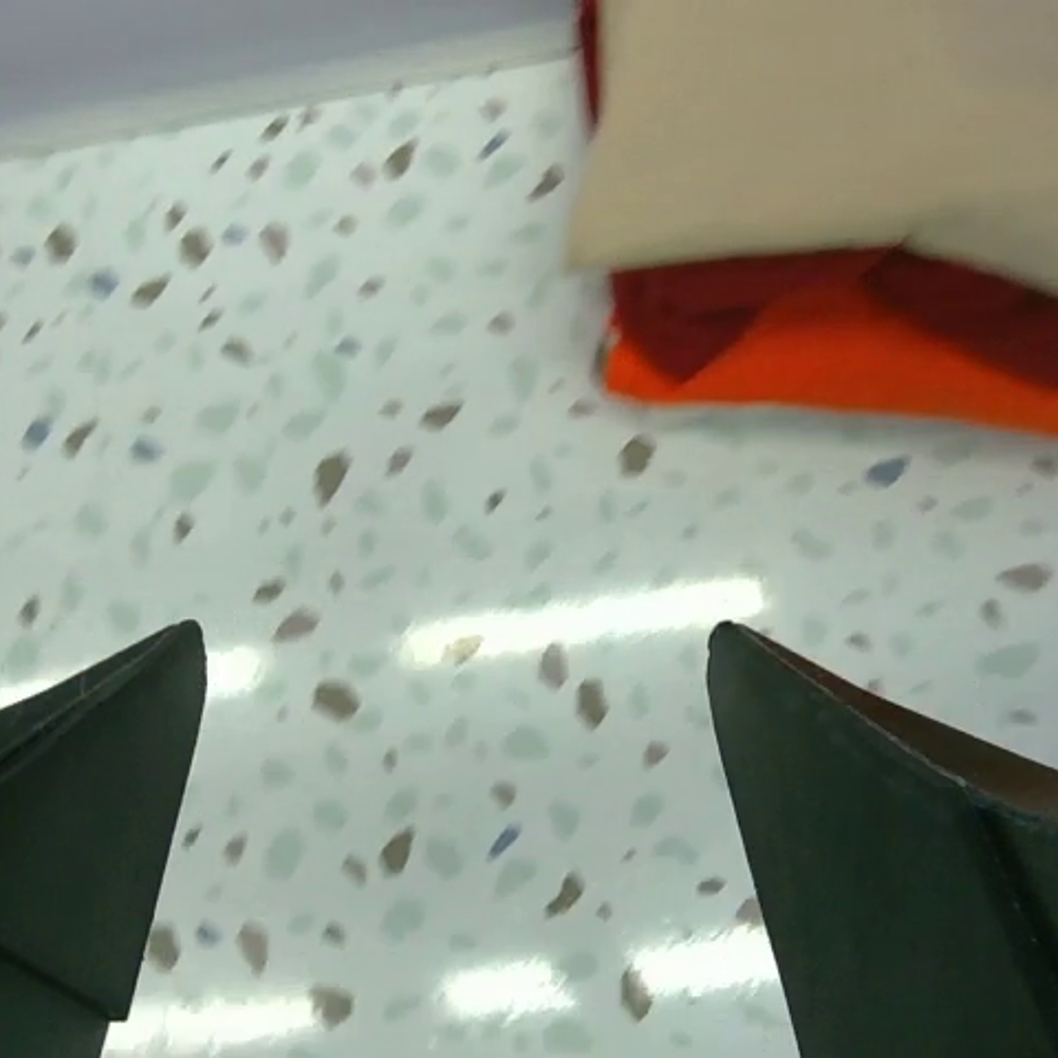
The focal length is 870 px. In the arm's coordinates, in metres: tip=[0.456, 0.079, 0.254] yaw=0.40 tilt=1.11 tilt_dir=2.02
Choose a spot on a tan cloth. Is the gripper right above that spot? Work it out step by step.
Tan cloth: pixel (962, 131)
Where the gripper would land: (513, 706)
Offset right in the image: about 0.150 m
Offset up in the image: about 0.174 m
Image right, in the arm's axes = (cos(yaw), sin(yaw)) = (cos(0.40), sin(0.40)) = (0.921, 0.389)
Image up, in the arm's axes = (-sin(yaw), cos(yaw)) = (-0.389, 0.921)
Move = offset right * image right + offset up * image up = 0.150 * (0.921, 0.389) + 0.174 * (-0.389, 0.921) = (0.070, 0.219) m
Goal = tip + move = (0.456, 0.079) + (0.070, 0.219) = (0.526, 0.298) m
Distance to move = sqrt(0.070^2 + 0.219^2) = 0.230 m
Lined up (within 0.02 m)? 0.230 >= 0.02, so no
